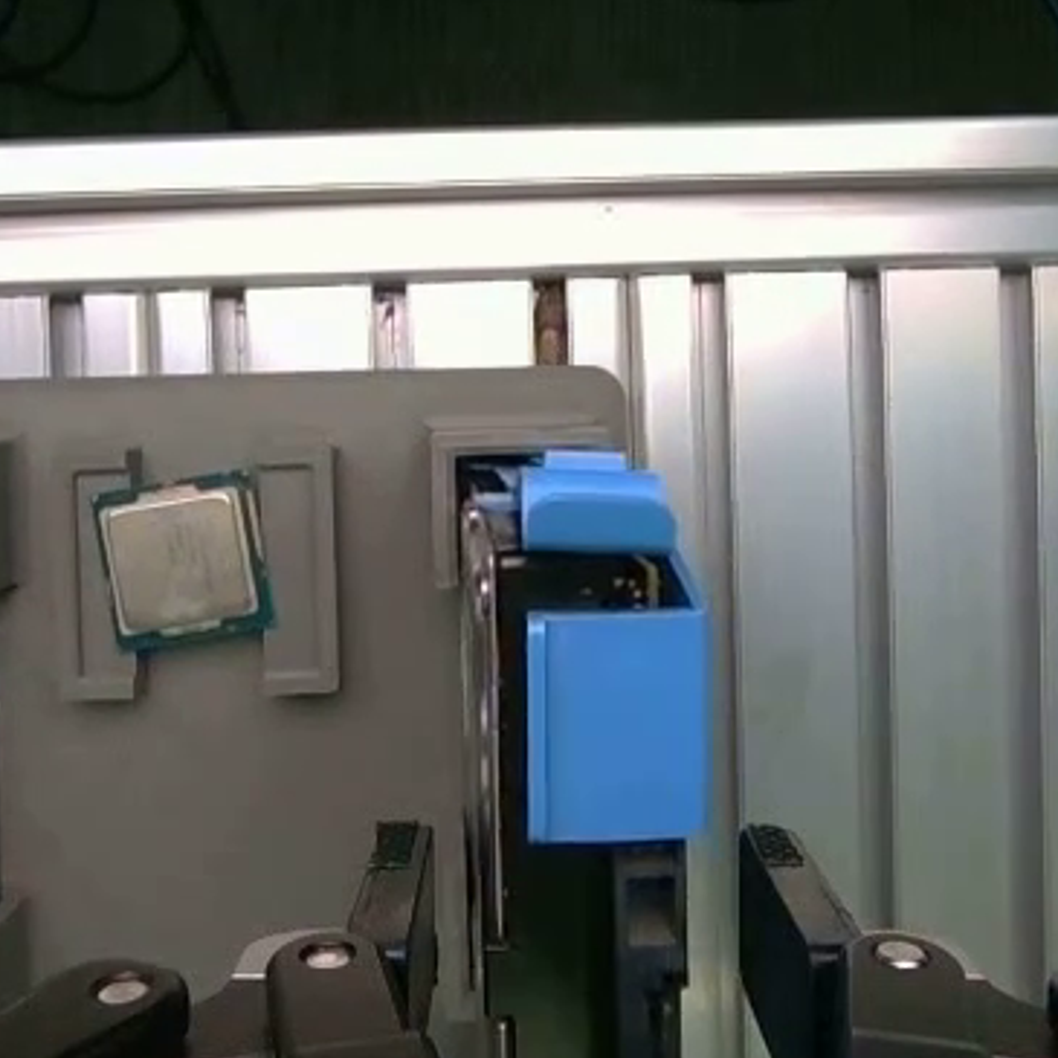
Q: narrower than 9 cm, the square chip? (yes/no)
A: yes
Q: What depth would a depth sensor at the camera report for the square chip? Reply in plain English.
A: 26.4 cm, roughly.
